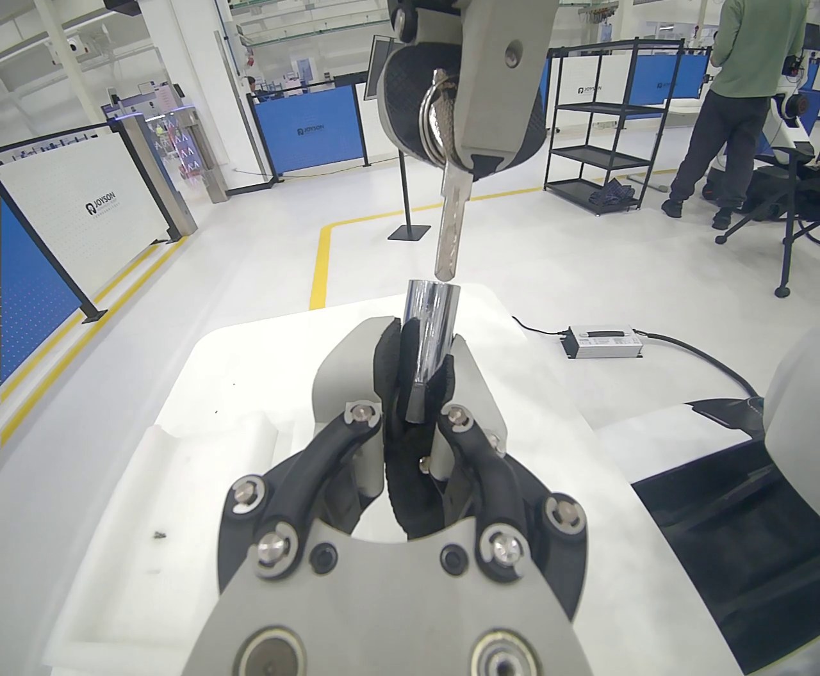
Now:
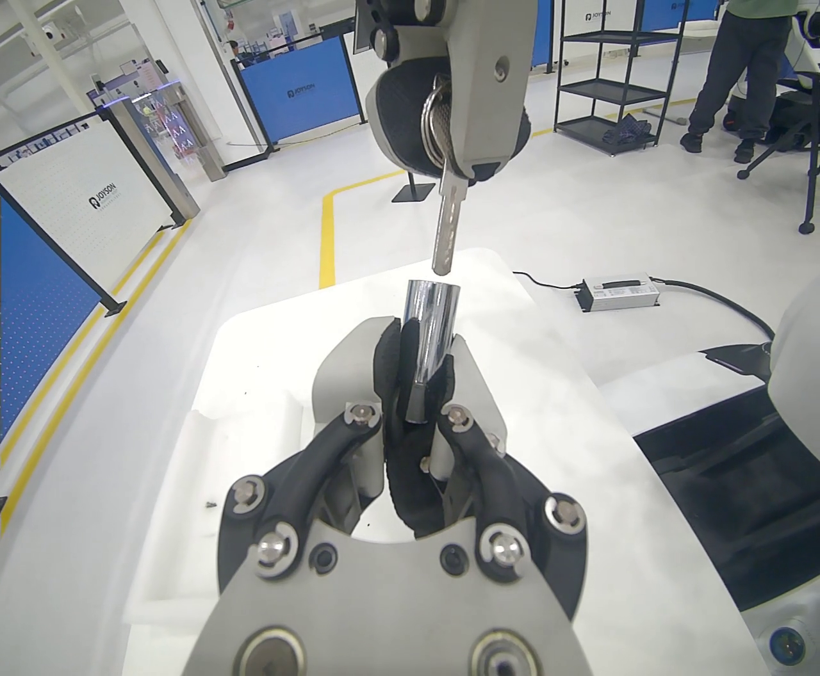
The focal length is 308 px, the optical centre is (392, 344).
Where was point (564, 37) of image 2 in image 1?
[558, 105]
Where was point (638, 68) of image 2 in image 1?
[624, 139]
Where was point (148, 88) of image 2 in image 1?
[163, 110]
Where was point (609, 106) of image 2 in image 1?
[596, 170]
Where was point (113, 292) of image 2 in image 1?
[95, 299]
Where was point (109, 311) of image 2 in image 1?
[87, 318]
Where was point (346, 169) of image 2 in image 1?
[346, 205]
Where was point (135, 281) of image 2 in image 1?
[120, 291]
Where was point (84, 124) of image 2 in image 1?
[94, 134]
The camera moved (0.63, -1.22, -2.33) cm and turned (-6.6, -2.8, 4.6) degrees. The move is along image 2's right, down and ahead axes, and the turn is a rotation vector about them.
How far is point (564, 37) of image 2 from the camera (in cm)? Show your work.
Match in image 1: (558, 105)
Lens distortion: too large to triangulate
Depth by eye ≈ 211.1 cm
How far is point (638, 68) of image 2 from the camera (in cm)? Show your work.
Match in image 1: (624, 139)
Lens distortion: too large to triangulate
Depth by eye ≈ 325.7 cm
